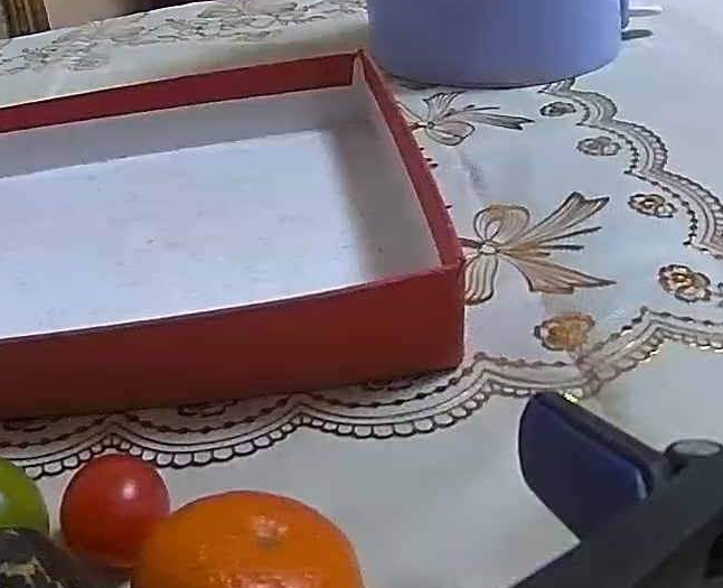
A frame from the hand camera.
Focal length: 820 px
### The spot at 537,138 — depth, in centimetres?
~36.0 centimetres

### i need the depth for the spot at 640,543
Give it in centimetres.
~7.5 centimetres

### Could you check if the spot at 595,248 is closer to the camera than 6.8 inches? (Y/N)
N

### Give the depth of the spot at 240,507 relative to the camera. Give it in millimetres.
~159 millimetres

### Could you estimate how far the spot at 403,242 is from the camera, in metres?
~0.290 metres

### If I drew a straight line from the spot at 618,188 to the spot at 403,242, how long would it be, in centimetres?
~9.1 centimetres

